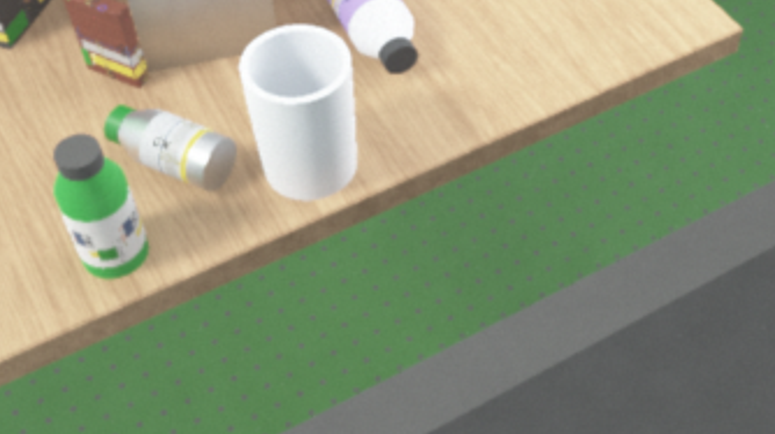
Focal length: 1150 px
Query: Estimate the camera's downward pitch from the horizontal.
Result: 52°.
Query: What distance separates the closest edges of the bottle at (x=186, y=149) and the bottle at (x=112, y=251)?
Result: 44 mm.
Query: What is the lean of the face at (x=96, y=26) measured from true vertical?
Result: 0°.
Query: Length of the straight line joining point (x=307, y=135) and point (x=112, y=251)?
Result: 156 mm.
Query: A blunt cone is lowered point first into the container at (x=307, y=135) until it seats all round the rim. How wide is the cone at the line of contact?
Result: 68 mm.
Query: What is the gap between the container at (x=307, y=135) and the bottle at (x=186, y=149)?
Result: 18 mm.
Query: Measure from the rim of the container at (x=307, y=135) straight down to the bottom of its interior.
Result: 102 mm.
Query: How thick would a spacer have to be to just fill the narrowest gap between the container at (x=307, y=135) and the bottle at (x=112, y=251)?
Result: 96 mm.
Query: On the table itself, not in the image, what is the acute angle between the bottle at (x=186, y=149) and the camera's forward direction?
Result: 58°.
